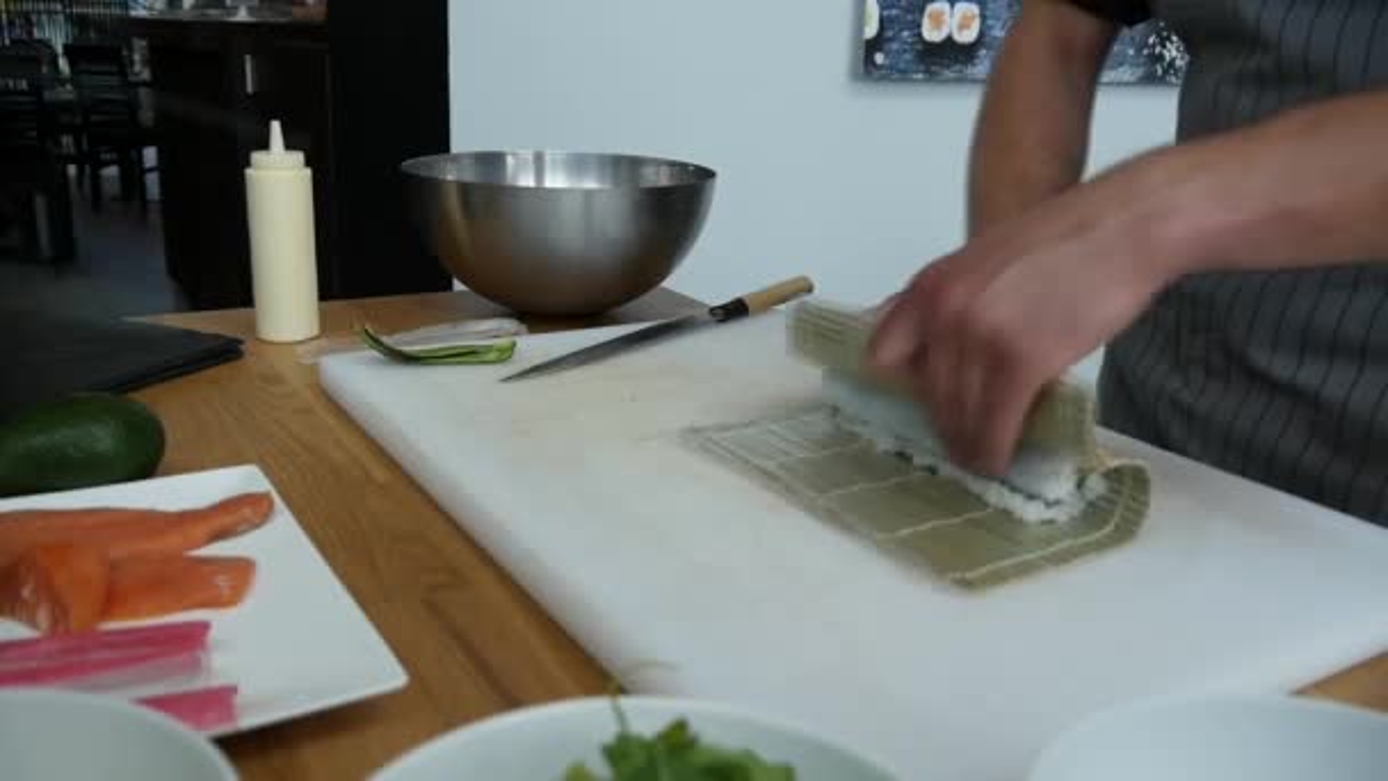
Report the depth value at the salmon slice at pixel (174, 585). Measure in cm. 96.9
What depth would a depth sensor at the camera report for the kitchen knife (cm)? 142.6
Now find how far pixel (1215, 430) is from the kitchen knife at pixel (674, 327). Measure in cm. 41.2
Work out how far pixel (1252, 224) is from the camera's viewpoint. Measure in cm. 99.1
